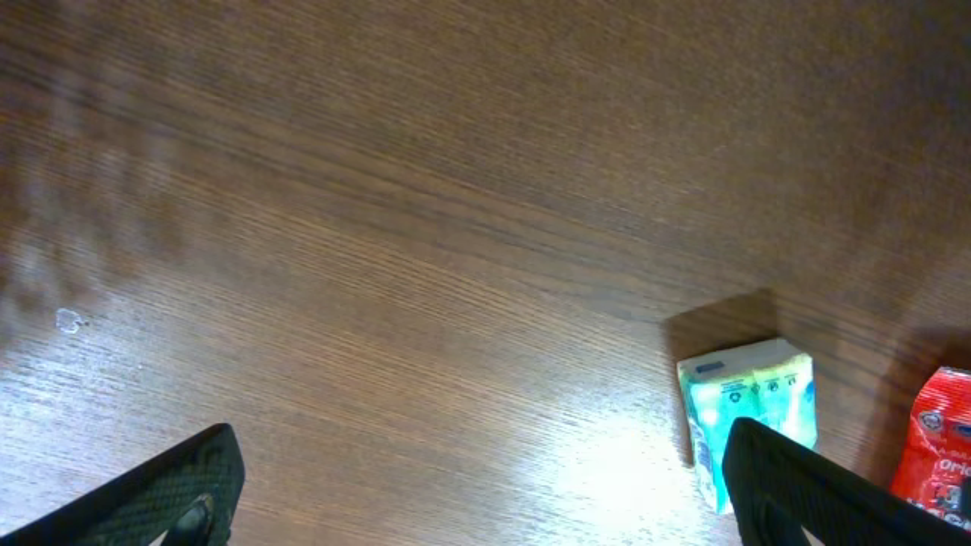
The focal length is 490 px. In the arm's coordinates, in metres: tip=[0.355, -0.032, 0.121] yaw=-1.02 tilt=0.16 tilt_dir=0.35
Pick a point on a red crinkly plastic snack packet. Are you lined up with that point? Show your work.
Red crinkly plastic snack packet: at (932, 478)
Spot straight below the gripper: (476, 263)
Error right in the image ≈ 0.227 m
Error up in the image ≈ -0.105 m
Image right, in the arm's axes = (cos(yaw), sin(yaw)) = (cos(-1.02), sin(-1.02)) = (0.523, -0.852)
Image up, in the arm's axes = (-sin(yaw), cos(yaw)) = (0.852, 0.523)
Move = error right × image right + error up × image up = 0.227 × (0.523, -0.852) + (-0.105) × (0.852, 0.523) = (0.029, -0.248) m
Goal = tip + move = (0.355, -0.032) + (0.029, -0.248) = (0.384, -0.280) m
Distance to move = √(0.029² + (-0.248)²) = 0.250 m
Lined up (within 0.02 m)? 0.250 ≥ 0.02, so no
